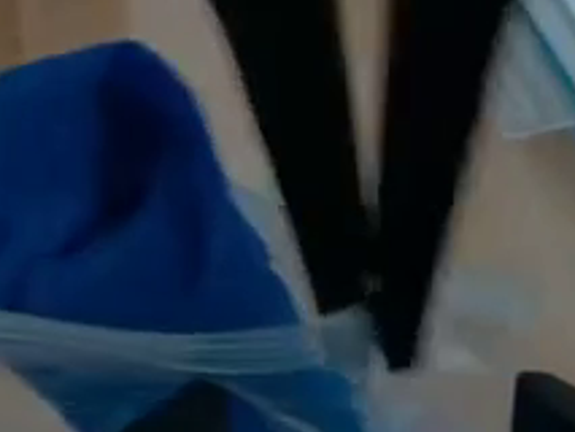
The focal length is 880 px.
### Can you tell how far the bandage at (139, 247) is from the camera? Round it.
Around 5 inches

### How far does point (114, 292) lie from the point of view of this shot? Round it.
Around 5 inches

### Quick one: depth of point (36, 201)? Round it.
Around 5 inches

### Point (106, 112) or point (522, 311): which one is nearer the camera?
Point (106, 112)

